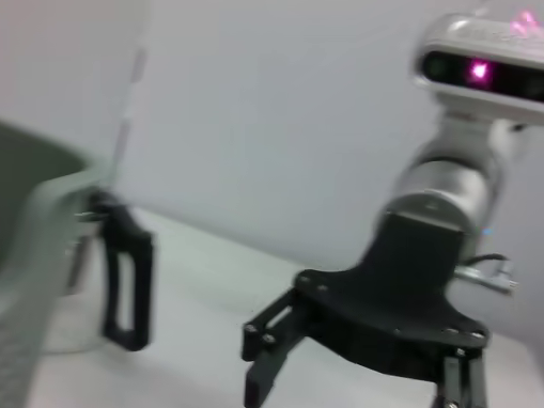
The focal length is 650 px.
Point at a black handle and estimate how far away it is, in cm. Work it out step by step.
Pixel: (123, 235)
Edges: (121, 204), (131, 351)
Span in pixels = √((131 - 121)² + (351 - 204)²) = 147 px
True span ≈ 11.1 cm
Distance = focal length · true span / span in pixels = 650 · 11.1 / 147 = 49.1 cm
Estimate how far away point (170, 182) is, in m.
0.889
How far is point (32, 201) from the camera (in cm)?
21.6
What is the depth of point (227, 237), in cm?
89.3
